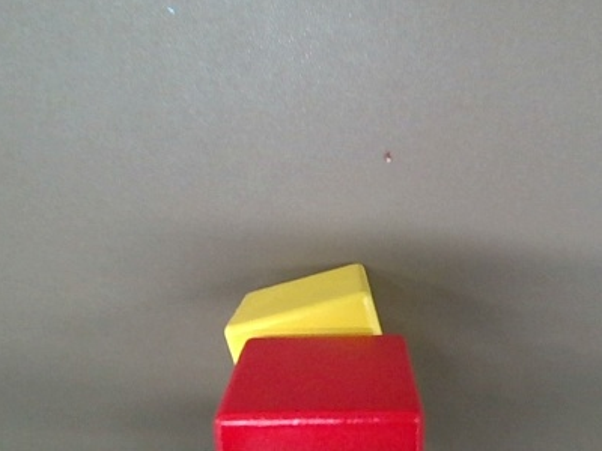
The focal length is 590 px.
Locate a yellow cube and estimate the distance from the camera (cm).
column 307, row 310, 19.2 centimeters
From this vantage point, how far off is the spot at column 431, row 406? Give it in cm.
23.9
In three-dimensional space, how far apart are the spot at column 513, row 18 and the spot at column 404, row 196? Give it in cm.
7.8
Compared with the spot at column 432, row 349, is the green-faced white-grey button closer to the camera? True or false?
not in the image
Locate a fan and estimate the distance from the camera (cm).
no fan in this image
